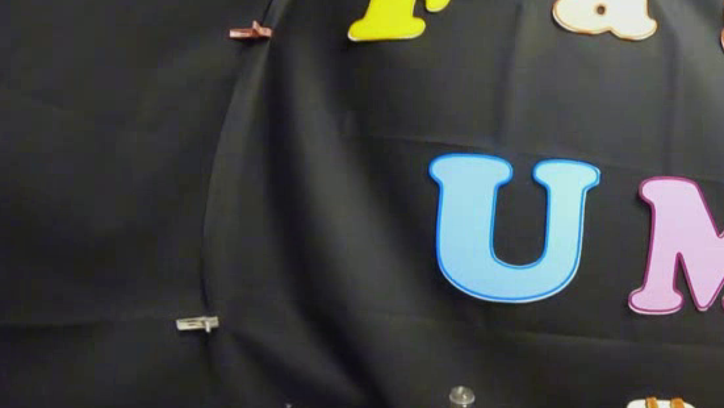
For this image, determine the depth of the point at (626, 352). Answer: 626 mm
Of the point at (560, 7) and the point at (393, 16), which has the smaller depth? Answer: The point at (560, 7)
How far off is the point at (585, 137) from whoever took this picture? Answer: 720 mm
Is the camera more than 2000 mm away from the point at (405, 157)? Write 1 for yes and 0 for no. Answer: 0
